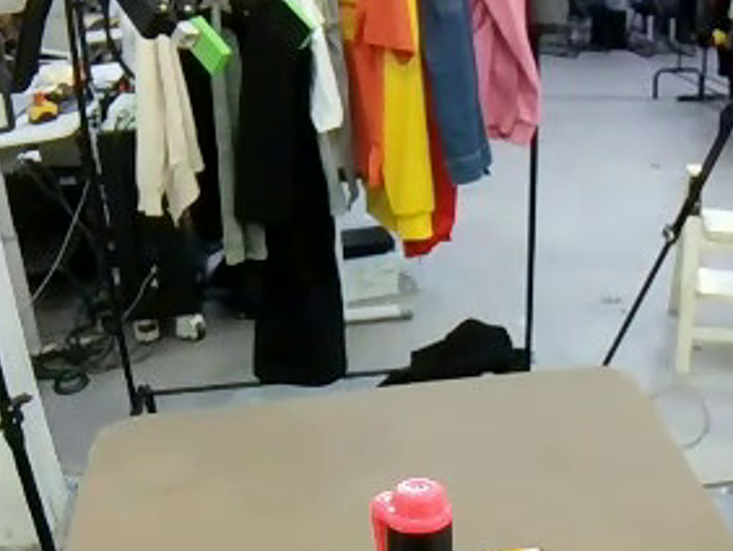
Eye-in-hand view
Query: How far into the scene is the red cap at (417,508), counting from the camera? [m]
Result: Approximately 0.12 m.
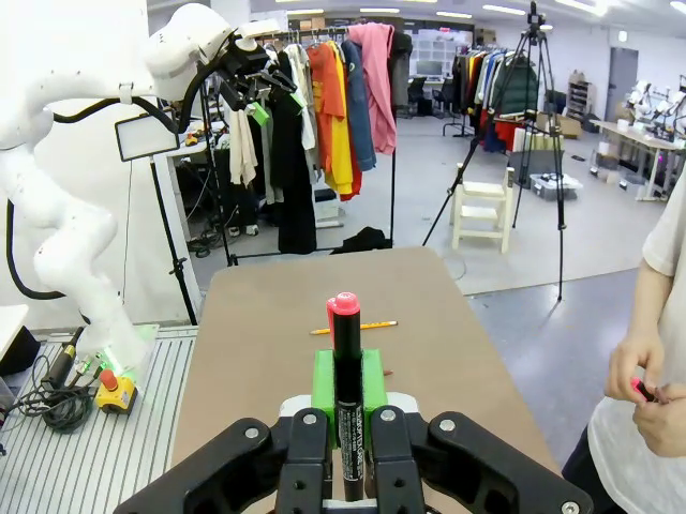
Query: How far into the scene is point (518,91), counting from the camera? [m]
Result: Approximately 3.82 m.
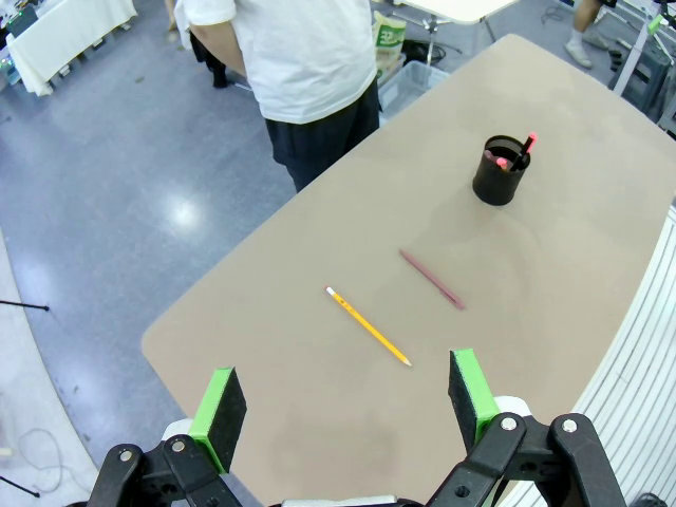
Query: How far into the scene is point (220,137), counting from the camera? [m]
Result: Approximately 2.07 m.
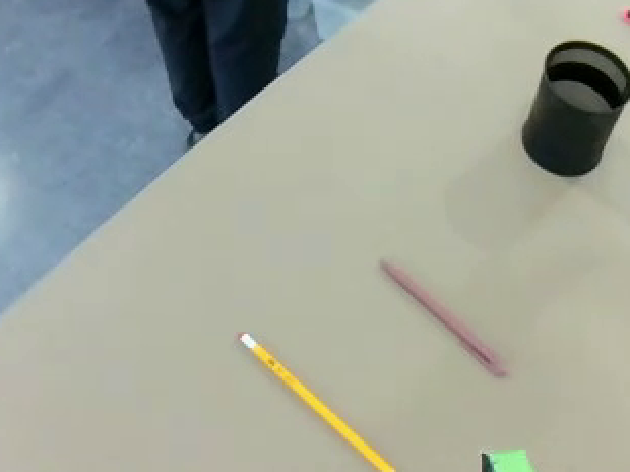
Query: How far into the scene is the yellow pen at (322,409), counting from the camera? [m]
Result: Approximately 0.58 m.
